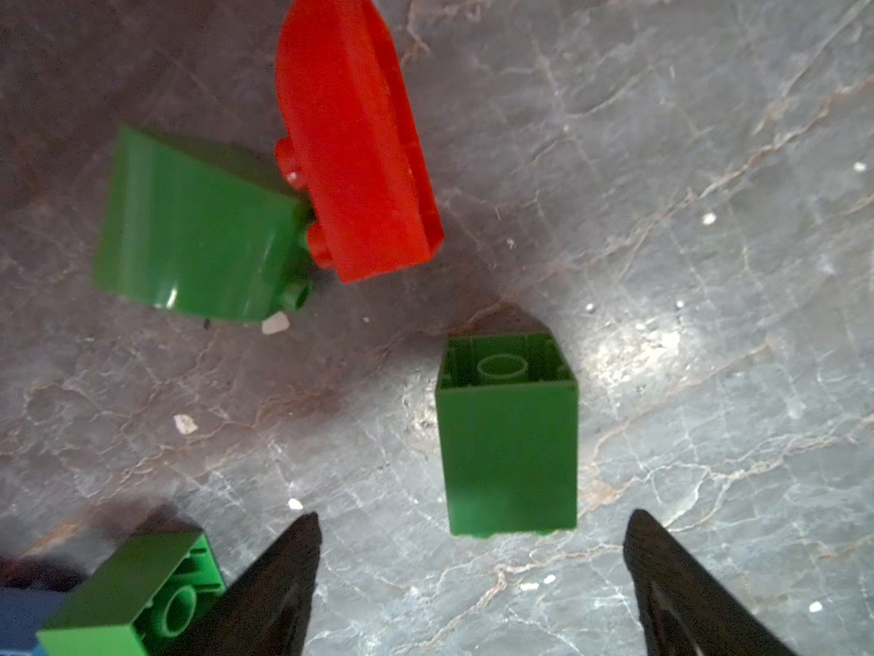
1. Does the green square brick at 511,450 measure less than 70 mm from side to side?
yes
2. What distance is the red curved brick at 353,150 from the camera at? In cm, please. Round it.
around 7 cm
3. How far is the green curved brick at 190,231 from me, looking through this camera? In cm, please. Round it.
around 8 cm
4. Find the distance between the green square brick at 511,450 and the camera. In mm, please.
around 85 mm
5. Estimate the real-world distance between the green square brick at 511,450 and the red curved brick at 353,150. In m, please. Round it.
around 0.07 m
